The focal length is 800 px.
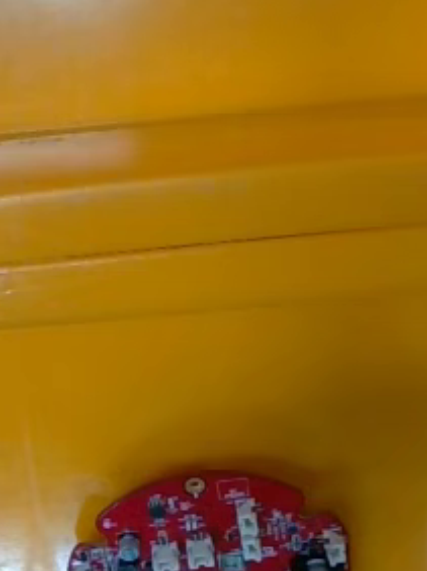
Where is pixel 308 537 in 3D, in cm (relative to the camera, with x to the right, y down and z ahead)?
(3.0, 8.1, 25.7)

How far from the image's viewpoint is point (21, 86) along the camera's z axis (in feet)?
0.722

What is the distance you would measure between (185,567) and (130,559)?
1.8 cm

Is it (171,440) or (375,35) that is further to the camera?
(171,440)

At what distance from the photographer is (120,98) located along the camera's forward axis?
0.728 ft

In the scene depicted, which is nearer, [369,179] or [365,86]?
[369,179]

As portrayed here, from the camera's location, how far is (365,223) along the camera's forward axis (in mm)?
170

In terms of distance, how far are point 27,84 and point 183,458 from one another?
0.409 feet

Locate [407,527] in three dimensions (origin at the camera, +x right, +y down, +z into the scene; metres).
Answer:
(0.065, 0.081, 0.268)

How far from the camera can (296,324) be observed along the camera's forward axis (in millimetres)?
244

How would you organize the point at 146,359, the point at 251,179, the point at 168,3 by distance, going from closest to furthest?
the point at 251,179, the point at 168,3, the point at 146,359

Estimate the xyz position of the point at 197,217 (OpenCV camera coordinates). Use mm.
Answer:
(-4, -14, 168)

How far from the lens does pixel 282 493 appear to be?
250 millimetres

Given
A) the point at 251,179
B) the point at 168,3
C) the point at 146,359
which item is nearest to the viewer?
the point at 251,179

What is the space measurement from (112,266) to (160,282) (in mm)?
11

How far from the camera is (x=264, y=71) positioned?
0.221m

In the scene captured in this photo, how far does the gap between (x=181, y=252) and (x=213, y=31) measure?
0.258 feet

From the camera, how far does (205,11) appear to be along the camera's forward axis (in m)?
0.216

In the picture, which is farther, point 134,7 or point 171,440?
point 171,440

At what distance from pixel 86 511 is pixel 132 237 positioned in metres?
0.128

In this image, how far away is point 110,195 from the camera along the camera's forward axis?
0.545 ft

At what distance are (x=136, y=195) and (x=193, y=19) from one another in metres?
0.074

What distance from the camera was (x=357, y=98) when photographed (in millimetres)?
224
